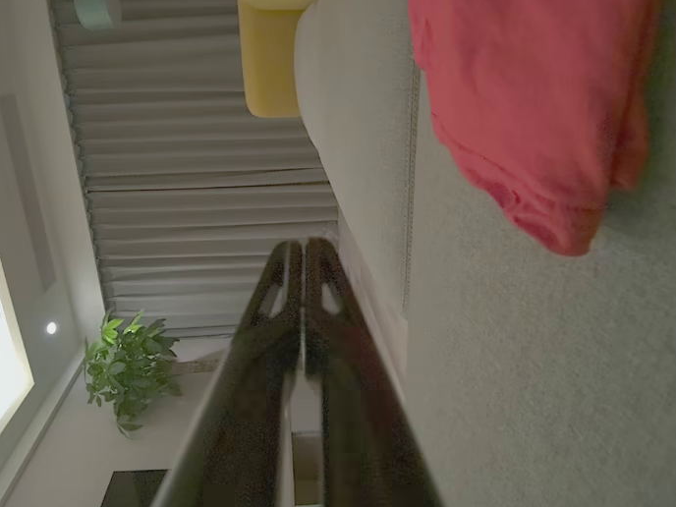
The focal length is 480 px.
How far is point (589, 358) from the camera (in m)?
0.17
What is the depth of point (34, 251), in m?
3.68
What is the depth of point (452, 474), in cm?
31.7
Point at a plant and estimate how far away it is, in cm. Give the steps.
Pixel: (129, 358)
Opposite edges: (89, 398), (166, 336)
Size in pixels = √((166 - 89)² + (398 - 336)²) = 99 px
Real size ≈ 66.5 cm
Depth = focal length × real size / size in pixels = 480 × 66.5 / 99 = 322.4 cm
